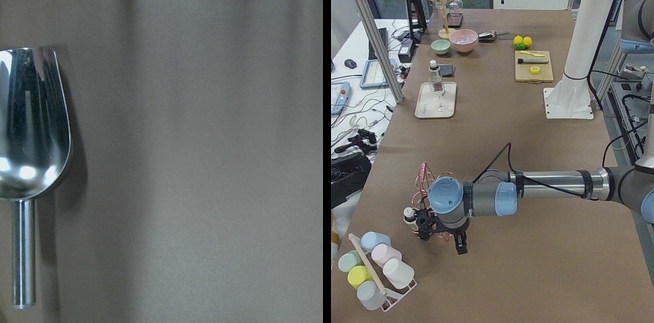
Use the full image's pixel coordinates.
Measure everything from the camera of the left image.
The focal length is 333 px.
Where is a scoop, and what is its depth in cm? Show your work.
Location: (18, 122)
Edge pixels: (14, 49), (24, 308)
Apparent size = √((24 - 14)² + (308 - 49)²) = 259 px
Actual size ≈ 23.5 cm
Distance = focal length × actual size / apparent size = 333 × 23.5 / 259 = 30.2 cm
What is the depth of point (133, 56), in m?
0.321
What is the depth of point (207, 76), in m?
0.319
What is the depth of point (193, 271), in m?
0.338
